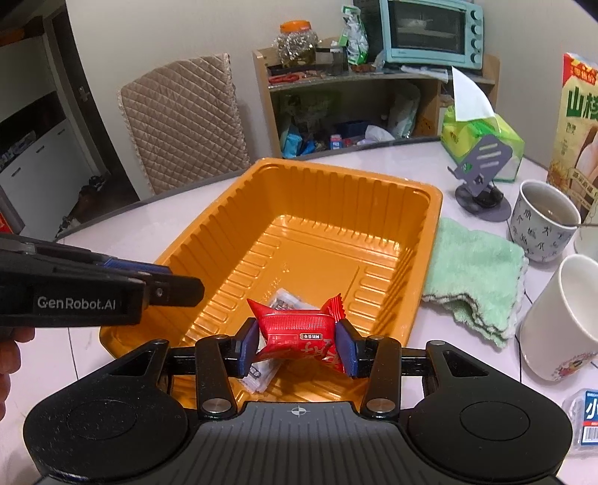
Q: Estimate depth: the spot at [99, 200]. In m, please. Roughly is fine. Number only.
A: 2.10
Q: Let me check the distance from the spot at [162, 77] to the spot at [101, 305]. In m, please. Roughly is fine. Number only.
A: 1.00
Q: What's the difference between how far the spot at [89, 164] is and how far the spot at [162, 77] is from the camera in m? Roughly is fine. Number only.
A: 1.53
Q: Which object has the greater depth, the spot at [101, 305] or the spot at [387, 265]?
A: spot at [387, 265]
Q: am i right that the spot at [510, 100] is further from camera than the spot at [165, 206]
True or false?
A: True
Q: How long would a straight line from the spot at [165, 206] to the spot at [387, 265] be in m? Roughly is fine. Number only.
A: 0.35
